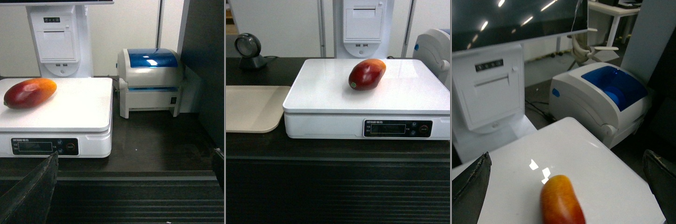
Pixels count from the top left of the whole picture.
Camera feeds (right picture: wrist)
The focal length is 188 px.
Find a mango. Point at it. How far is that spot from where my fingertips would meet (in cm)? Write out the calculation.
Where the fingertips would meet: at (565, 158), depth ~ 10.0 cm
Mango: at (561, 203), depth ~ 26.1 cm
Ahead = object depth - fingertip depth = 26.1 - 10.0 = 16.1 cm
Right of the fingertips ~ 0.8 cm
Down from the fingertips ~ 10.0 cm
Straight-line distance = sqrt(ahead**2 + right**2 + down**2) = sqrt(16.1**2 + 0.8**2 + 10.0**2) = 19.0 cm
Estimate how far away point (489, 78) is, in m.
0.32
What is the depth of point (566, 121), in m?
0.47
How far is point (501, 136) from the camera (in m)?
0.46
